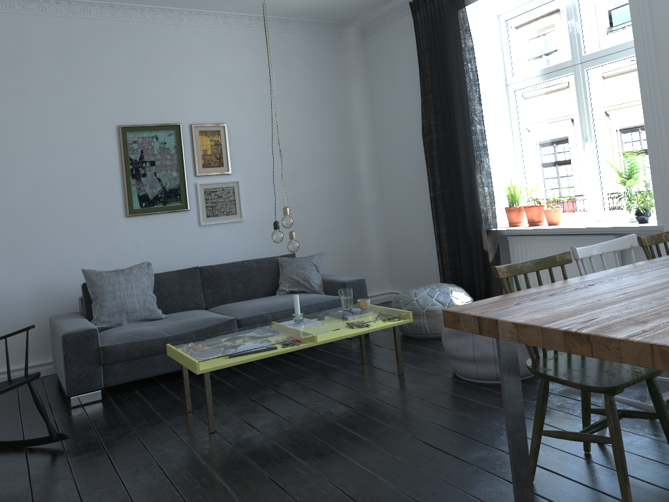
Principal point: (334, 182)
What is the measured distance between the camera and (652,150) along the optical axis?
3760mm

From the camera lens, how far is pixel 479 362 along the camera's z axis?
11.0ft

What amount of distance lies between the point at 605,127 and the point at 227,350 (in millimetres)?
7812

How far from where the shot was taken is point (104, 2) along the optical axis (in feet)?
16.5

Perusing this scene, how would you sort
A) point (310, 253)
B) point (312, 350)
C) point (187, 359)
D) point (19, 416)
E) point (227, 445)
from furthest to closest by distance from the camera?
point (310, 253) → point (312, 350) → point (19, 416) → point (187, 359) → point (227, 445)

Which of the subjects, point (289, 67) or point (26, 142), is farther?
point (289, 67)

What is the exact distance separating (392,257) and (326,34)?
2.55m

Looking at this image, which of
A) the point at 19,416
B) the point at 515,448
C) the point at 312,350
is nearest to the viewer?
the point at 515,448

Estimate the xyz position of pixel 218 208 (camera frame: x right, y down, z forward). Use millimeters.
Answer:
(-1110, 247, 5505)

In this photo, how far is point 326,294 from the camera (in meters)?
5.07

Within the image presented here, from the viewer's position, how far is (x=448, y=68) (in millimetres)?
5199

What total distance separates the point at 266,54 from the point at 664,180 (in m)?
3.81

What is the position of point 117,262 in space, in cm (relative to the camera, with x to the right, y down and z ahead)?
(-189, 70, 500)

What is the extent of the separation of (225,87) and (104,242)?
1847 mm

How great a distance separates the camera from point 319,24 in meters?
6.21

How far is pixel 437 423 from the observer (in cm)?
283

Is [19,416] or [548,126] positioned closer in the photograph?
[19,416]

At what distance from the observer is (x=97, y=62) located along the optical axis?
5.07 metres

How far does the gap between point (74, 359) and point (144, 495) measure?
161 centimetres

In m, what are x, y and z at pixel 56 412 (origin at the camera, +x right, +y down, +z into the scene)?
(-1.76, 1.46, 3.65)

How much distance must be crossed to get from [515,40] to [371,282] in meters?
2.90

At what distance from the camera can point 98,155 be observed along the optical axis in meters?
5.01

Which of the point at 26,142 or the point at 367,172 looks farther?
the point at 367,172
